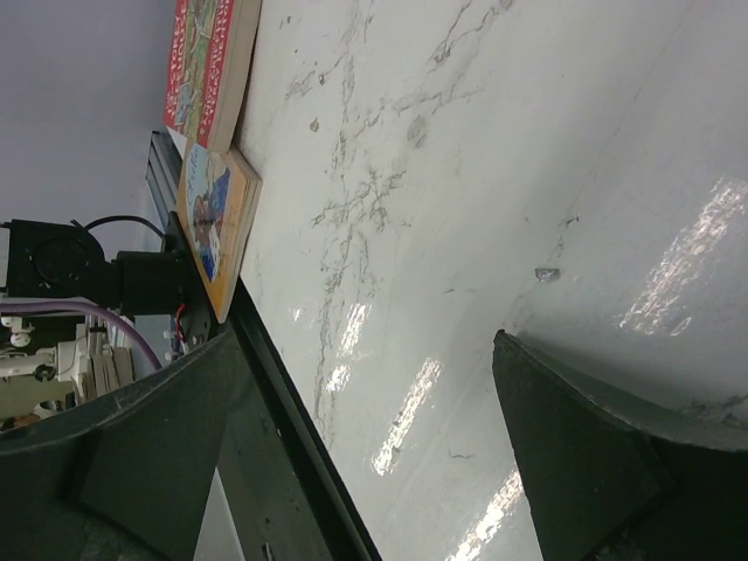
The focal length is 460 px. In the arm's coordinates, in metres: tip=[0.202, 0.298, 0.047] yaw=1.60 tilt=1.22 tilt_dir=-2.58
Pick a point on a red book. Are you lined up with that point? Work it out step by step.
Red book: pixel (214, 29)
Spot straight below the gripper: (450, 340)
Gap right in the picture ~ -0.222 m
Gap up in the picture ~ 0.234 m
Picture right, in the arm's axes = (cos(yaw), sin(yaw)) = (cos(1.60), sin(1.60)) = (-0.029, 1.000)
Picture up, in the arm's axes = (-sin(yaw), cos(yaw)) = (-1.000, -0.029)
Move = gap right * picture right + gap up * picture up = -0.222 * (-0.029, 1.000) + 0.234 * (-1.000, -0.029) = (-0.228, -0.229) m
Target = tip + move = (0.202, 0.298) + (-0.228, -0.229) = (-0.026, 0.069) m
Distance to move = sqrt((-0.228)**2 + (-0.229)**2) = 0.323 m
Lined up (within 0.02 m)? 0.323 >= 0.02, so no
